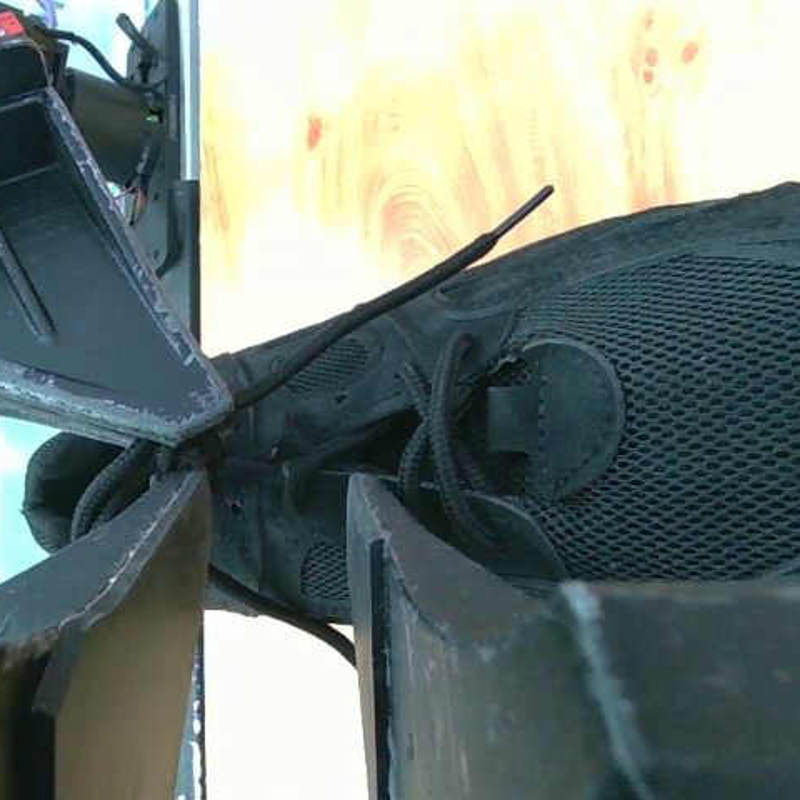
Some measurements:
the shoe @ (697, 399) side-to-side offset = Right: 6.8cm
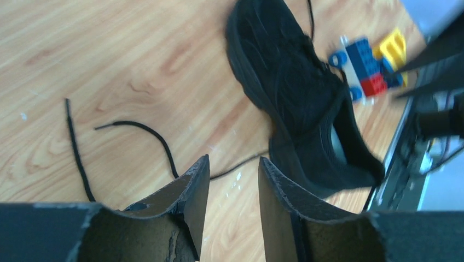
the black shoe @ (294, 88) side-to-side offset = Right: 6.3cm
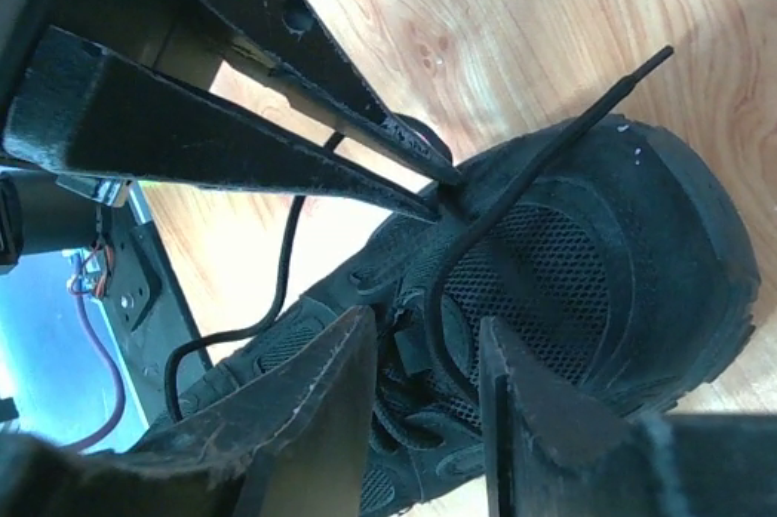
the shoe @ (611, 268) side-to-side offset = Right: 4.3cm
